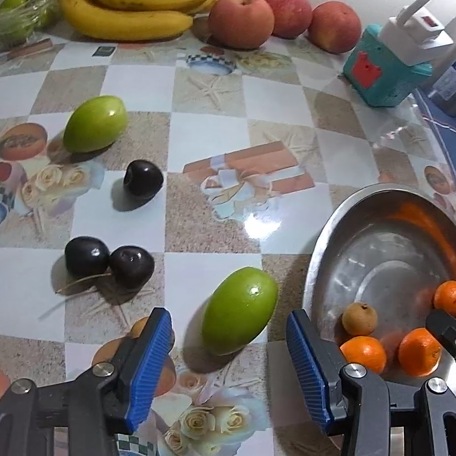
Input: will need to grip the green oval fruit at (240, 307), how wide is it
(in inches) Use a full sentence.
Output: The green oval fruit at (240, 307) has a width of 1.4 in.
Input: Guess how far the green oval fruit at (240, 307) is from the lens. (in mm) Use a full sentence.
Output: Looking through the camera, the green oval fruit at (240, 307) is about 154 mm away.
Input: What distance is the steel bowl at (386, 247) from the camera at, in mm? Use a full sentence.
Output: The depth of the steel bowl at (386, 247) is 229 mm.
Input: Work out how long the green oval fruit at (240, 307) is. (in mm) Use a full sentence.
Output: The span of the green oval fruit at (240, 307) along its longest direction is 55 mm.
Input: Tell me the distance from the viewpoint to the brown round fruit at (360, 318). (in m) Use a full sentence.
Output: In camera coordinates, the brown round fruit at (360, 318) has a depth of 0.180 m.
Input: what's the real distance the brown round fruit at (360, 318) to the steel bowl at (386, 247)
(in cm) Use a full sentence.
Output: The distance separating the brown round fruit at (360, 318) and the steel bowl at (386, 247) is roughly 8.4 cm.
